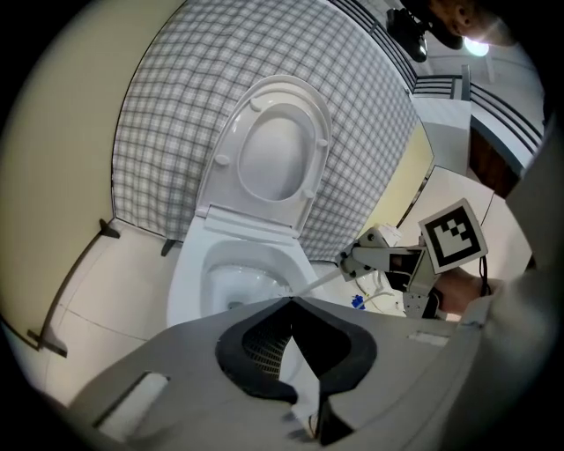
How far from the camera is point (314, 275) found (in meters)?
0.375

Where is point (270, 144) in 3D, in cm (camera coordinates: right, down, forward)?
(-4.5, -27.5, 40.2)

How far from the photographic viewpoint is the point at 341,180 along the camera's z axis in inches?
31.17

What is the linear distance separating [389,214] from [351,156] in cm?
87.5

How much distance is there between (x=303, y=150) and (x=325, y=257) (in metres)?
0.992

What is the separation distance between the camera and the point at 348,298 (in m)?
0.968

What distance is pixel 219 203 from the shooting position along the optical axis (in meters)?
0.378

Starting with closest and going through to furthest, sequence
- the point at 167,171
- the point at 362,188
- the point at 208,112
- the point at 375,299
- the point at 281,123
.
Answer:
the point at 281,123 → the point at 208,112 → the point at 167,171 → the point at 362,188 → the point at 375,299

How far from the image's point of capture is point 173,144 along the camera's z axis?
0.452 metres

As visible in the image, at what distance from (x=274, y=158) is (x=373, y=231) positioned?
1.244ft

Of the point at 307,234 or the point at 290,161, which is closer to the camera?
the point at 290,161

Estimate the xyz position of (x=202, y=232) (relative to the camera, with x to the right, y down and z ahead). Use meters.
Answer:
(-0.213, 0.018, 0.317)

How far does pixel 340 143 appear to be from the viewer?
655 mm

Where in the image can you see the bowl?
(233, 277)

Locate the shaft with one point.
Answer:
[322, 277]

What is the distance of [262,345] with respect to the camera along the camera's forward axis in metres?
0.062

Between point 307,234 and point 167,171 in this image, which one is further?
point 307,234

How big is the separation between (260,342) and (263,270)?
411 mm

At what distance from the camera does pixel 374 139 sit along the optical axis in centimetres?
69.8
